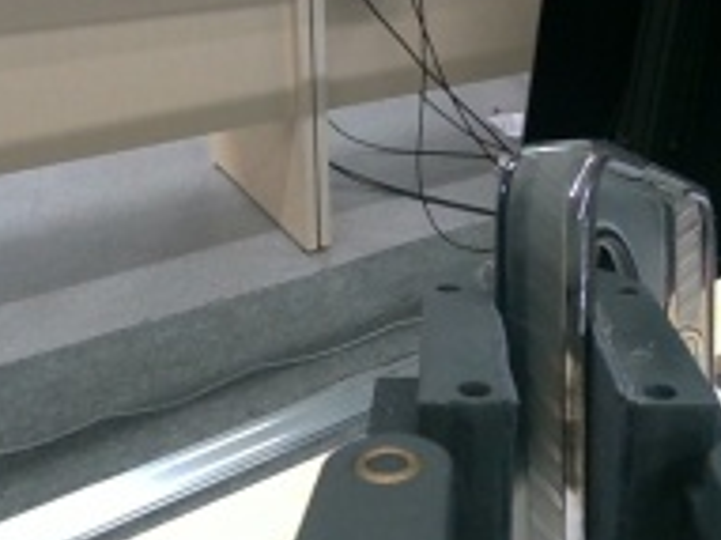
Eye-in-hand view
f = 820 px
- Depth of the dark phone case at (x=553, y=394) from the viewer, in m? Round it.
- 0.09 m
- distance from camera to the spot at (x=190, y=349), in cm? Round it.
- 157 cm
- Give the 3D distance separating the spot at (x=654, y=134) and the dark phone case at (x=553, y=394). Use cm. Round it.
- 146 cm
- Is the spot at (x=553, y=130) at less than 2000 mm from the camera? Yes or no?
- yes
